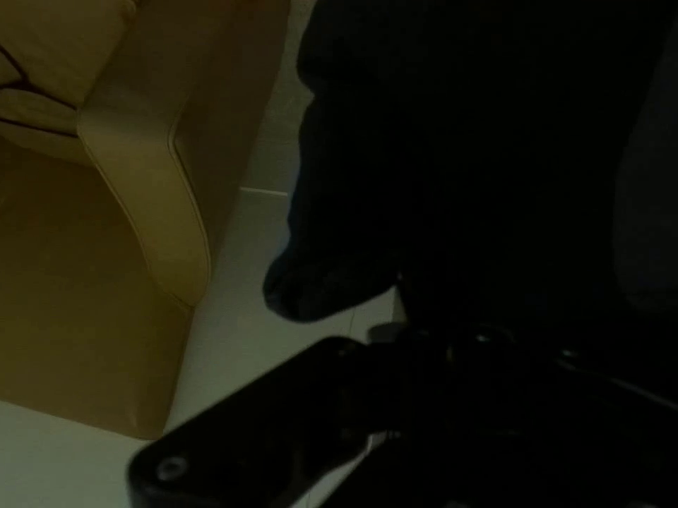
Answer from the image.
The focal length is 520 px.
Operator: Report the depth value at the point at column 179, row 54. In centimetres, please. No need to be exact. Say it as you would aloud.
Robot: sixty-two centimetres
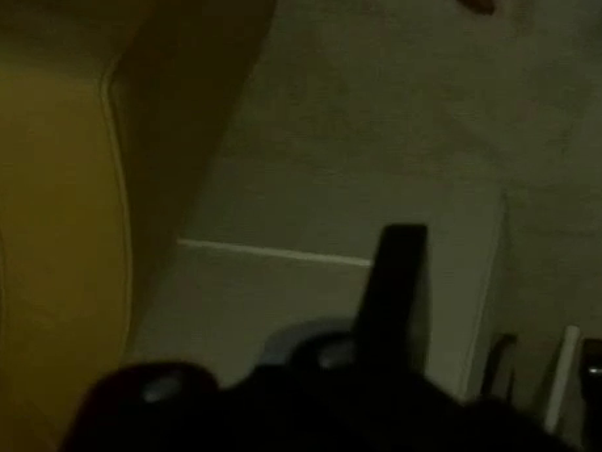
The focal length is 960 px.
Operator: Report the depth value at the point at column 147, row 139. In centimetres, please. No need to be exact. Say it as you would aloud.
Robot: eighty-four centimetres
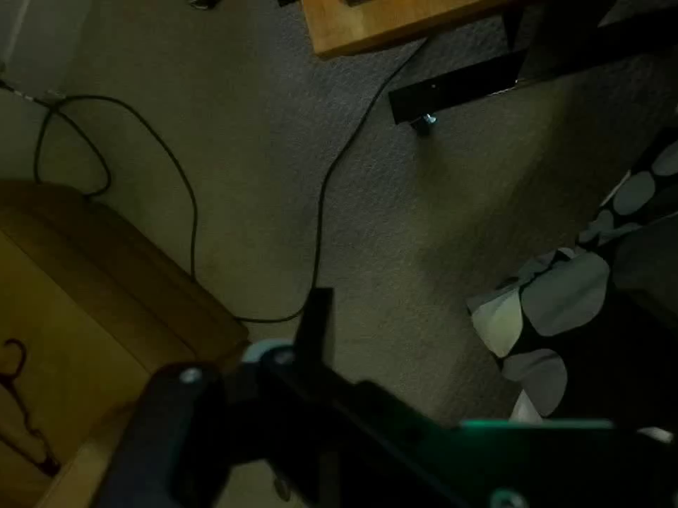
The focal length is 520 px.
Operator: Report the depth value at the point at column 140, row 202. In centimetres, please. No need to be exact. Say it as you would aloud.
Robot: one hundred forty-nine centimetres
